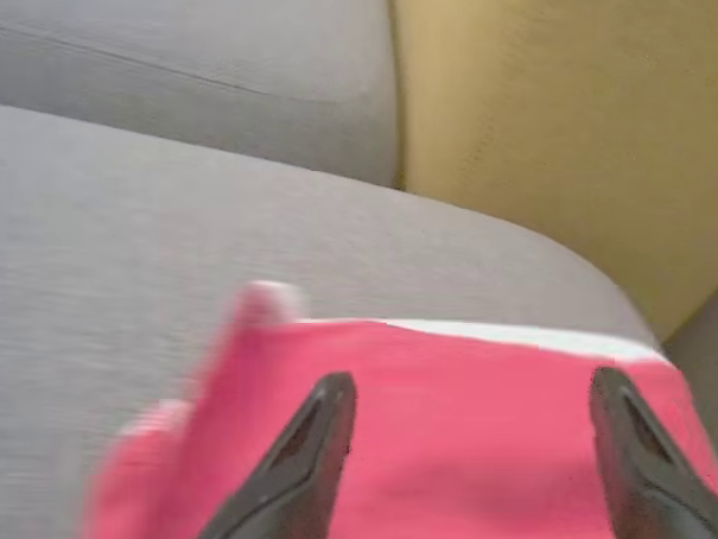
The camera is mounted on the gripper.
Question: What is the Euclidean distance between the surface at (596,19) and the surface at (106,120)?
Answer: Approximately 0.306 m

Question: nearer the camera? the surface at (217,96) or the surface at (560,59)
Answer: The surface at (560,59)

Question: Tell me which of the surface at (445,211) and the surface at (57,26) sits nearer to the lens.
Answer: The surface at (445,211)

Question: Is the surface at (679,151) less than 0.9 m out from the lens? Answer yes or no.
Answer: Yes

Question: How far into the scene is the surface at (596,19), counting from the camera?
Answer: Approximately 0.337 m

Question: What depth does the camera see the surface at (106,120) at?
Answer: Approximately 0.410 m

